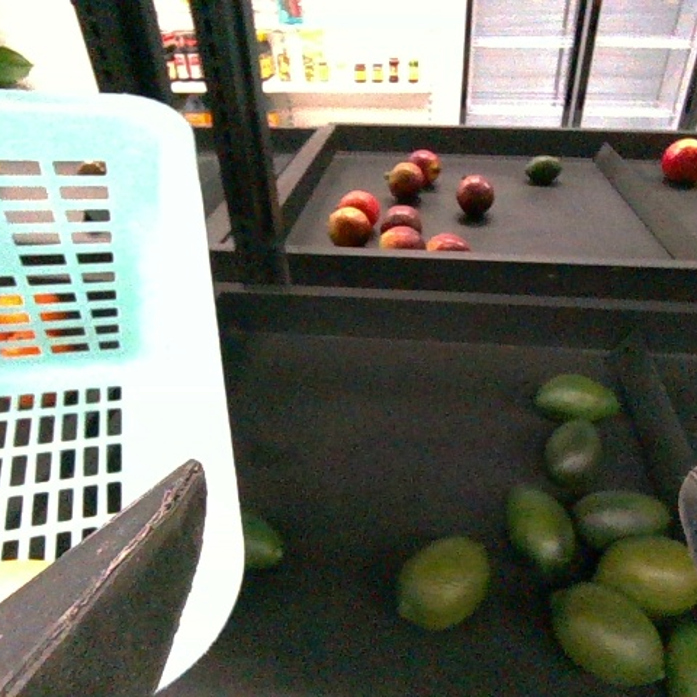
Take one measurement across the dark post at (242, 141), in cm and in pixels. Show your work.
Real size ≈ 7.1 cm
Edges: (215, 146), (268, 137)
Size in the image = √((268 - 215)² + (146 - 137)²) = 54 px
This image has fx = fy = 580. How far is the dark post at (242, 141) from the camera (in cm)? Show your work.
Depth = focal length · real size / size in the image = 580 · 7.1 / 54 = 76.3 cm
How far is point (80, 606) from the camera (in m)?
0.07
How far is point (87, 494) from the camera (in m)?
0.37
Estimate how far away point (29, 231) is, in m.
0.33
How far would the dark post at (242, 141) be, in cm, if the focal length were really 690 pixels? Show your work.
Depth = focal length · real size / size in the image = 690 · 7.1 / 54 = 90.7 cm
